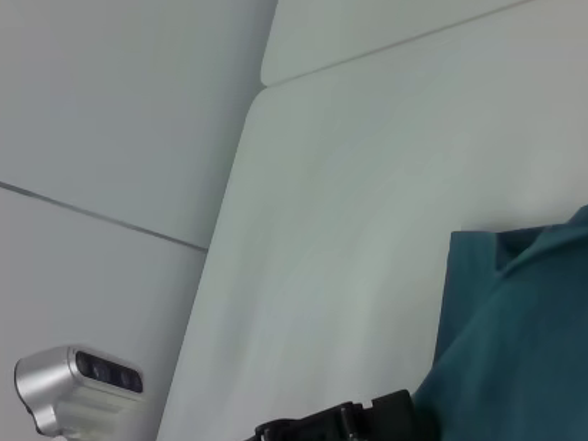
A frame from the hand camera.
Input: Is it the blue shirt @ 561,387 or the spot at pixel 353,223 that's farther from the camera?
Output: The spot at pixel 353,223
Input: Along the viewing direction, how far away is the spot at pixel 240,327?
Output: 76.0 centimetres
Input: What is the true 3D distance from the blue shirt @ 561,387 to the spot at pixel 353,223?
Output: 25.2 centimetres
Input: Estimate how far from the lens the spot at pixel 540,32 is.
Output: 53.5 centimetres
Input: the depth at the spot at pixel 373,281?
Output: 60.8 centimetres
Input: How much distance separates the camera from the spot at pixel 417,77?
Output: 63.5 centimetres
